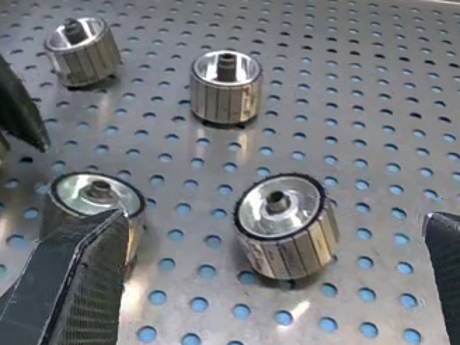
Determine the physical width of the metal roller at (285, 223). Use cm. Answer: 3.4 centimeters
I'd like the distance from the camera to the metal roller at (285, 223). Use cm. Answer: 20.0 centimeters
